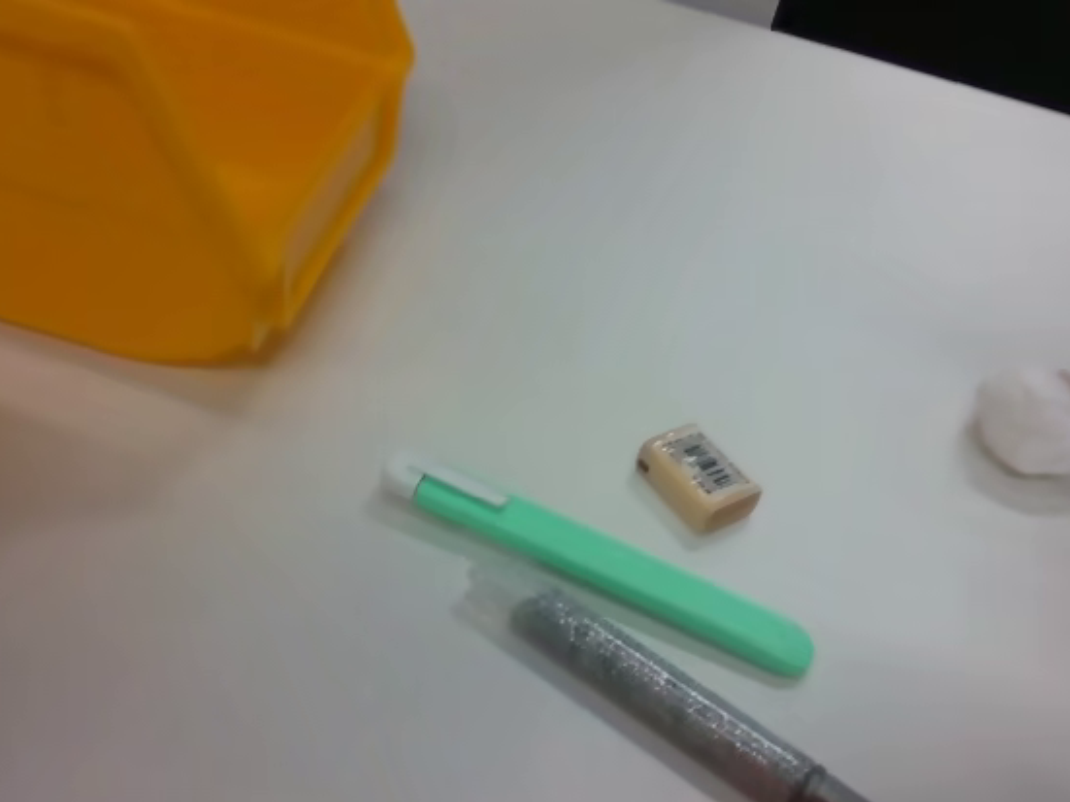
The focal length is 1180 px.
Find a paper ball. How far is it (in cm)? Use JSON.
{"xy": [1032, 418], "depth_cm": 38.2}
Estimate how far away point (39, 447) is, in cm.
34.2
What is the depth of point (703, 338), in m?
0.42
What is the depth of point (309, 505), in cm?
34.0
